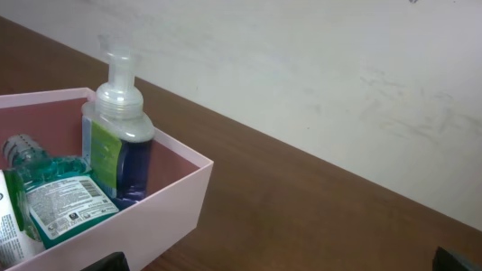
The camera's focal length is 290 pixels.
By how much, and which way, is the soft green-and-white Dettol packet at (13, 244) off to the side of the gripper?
Left: 18.0 centimeters.
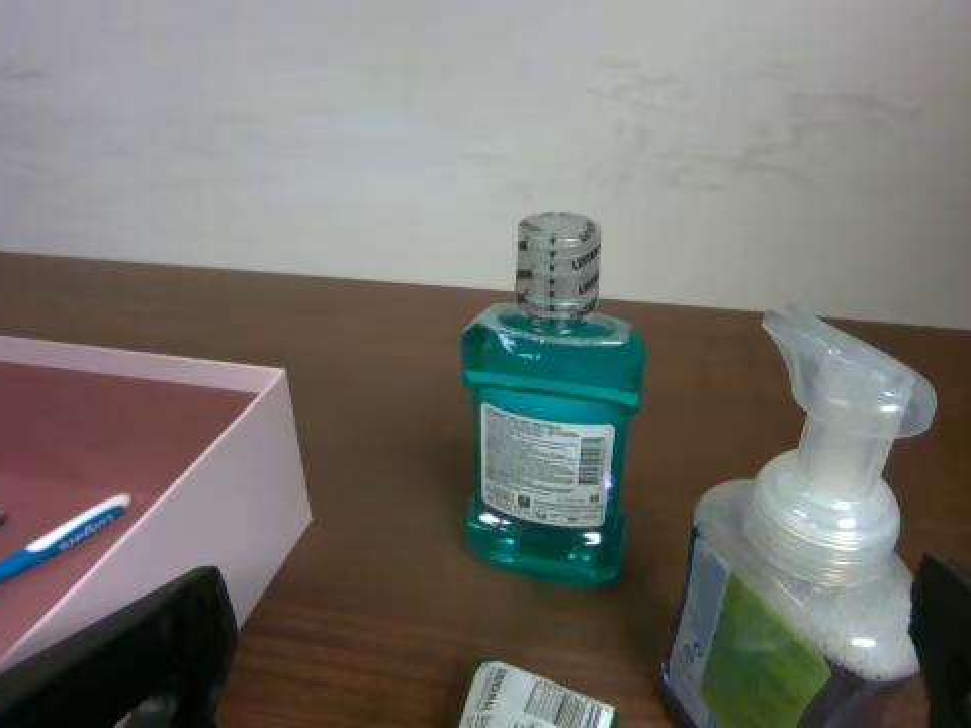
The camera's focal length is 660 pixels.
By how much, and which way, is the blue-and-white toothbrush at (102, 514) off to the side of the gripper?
Left: 23.2 centimeters.
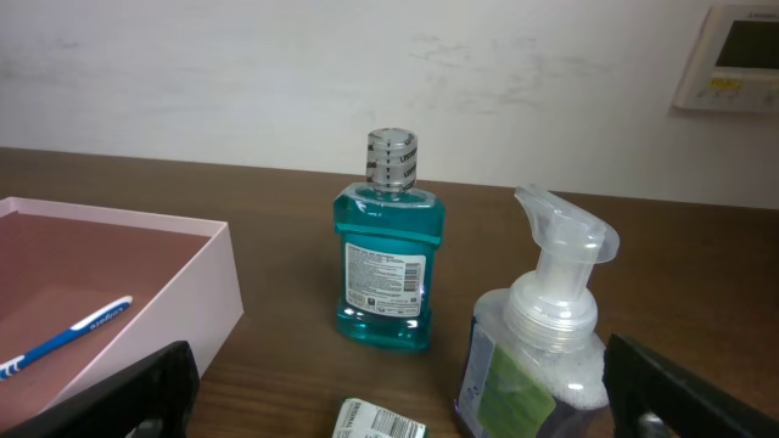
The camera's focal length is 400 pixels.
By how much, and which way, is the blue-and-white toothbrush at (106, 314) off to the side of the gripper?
Left: 23.7 centimeters.
